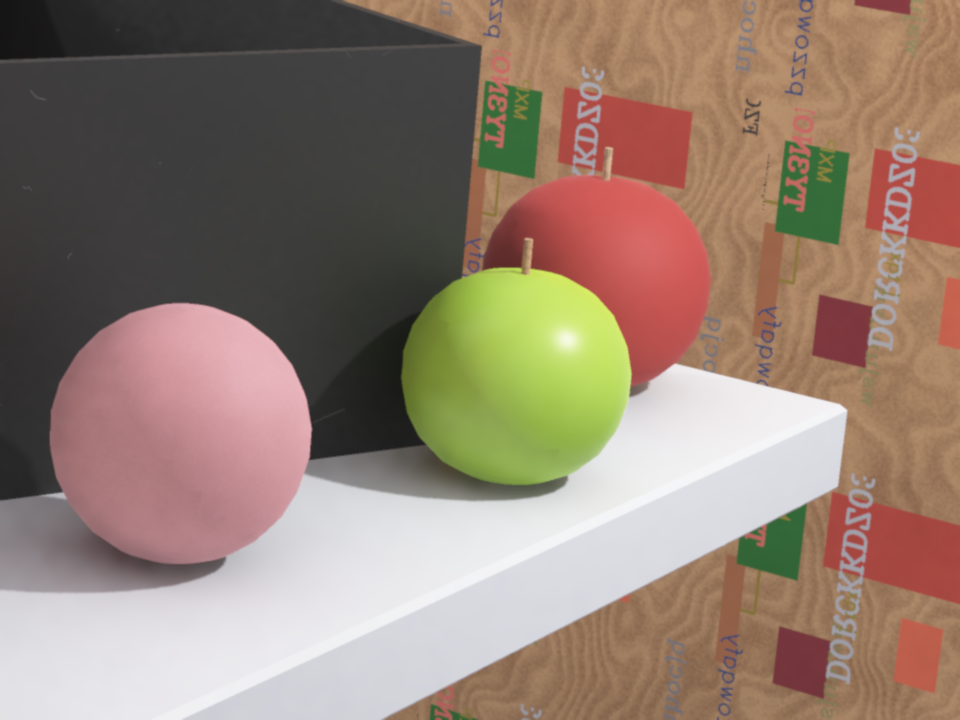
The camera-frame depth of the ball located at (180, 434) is 72.3 cm.
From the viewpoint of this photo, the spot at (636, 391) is 95.0 cm away.
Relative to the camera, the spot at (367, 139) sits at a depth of 83.4 cm.
